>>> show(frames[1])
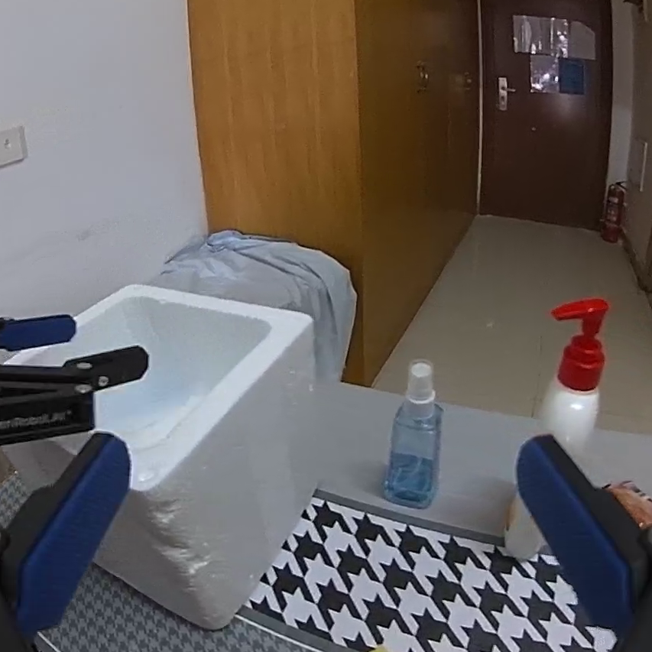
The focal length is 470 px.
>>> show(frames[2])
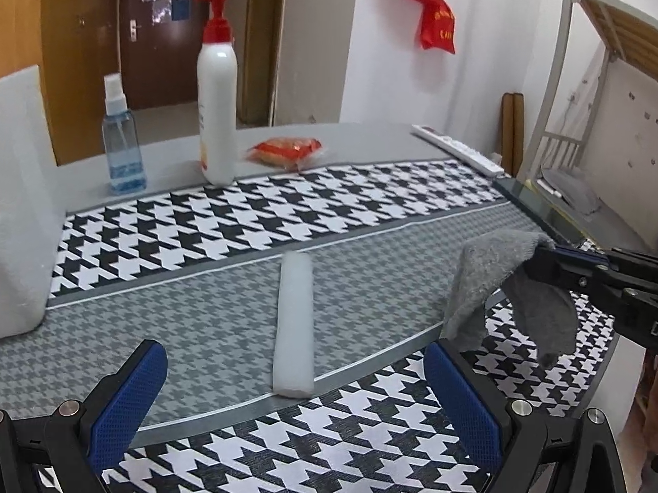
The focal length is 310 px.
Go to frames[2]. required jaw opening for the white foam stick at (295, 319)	22 mm
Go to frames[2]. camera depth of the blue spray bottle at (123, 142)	267 mm
